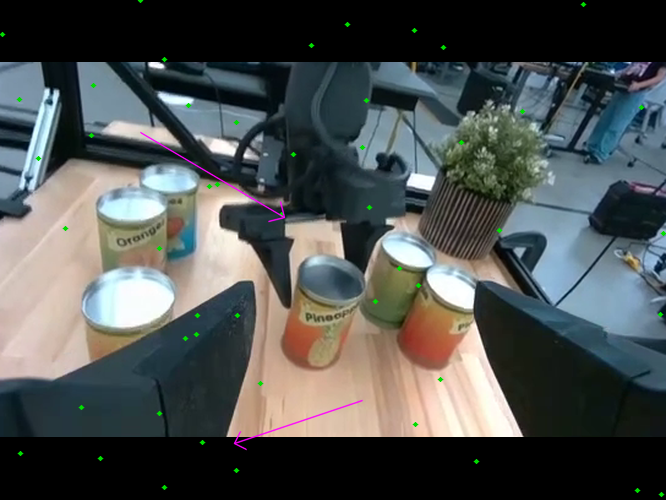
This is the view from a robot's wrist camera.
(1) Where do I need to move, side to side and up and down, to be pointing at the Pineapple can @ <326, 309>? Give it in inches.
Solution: Adjust 0.7 inches left and 5.5 inches down.
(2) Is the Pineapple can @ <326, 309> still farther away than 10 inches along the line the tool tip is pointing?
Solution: no
